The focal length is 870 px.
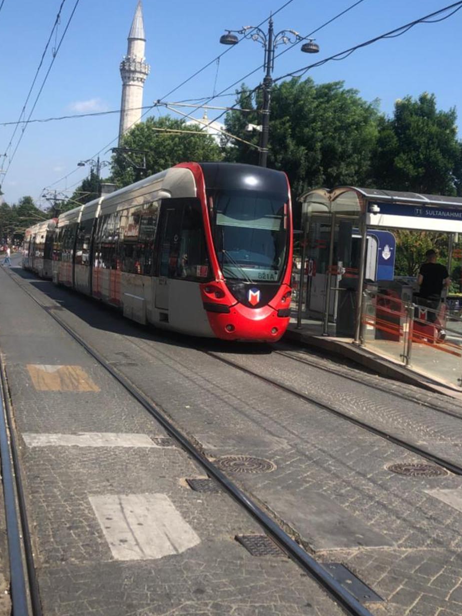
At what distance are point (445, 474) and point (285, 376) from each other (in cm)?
537

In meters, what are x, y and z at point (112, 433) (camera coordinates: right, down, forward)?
(-1.13, 1.18, 8.34)

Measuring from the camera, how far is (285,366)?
46.6 ft

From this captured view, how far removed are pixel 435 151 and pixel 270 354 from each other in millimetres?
36547

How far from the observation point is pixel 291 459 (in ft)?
25.6

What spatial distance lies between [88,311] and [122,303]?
14.2 feet

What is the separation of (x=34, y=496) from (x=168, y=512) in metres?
0.98

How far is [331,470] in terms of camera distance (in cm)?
745

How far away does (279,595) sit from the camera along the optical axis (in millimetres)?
4742

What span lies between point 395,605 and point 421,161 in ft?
154

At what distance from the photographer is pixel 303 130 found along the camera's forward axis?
41.3 m

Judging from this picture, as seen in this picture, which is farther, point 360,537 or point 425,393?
point 425,393

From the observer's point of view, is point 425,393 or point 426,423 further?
point 425,393

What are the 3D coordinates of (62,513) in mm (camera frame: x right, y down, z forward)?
(-1120, 1356, 5858)

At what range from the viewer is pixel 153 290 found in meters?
16.7

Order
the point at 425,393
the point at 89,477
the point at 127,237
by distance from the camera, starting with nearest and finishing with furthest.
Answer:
the point at 89,477 < the point at 425,393 < the point at 127,237

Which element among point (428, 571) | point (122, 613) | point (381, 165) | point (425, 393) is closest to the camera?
point (122, 613)

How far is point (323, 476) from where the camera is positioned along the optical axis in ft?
23.8

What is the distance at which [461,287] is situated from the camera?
19946 mm

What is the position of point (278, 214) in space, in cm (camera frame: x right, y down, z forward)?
(83, -165, 1531)

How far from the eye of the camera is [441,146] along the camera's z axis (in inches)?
1959

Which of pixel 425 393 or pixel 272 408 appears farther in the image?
pixel 425 393

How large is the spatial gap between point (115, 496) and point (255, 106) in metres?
34.5
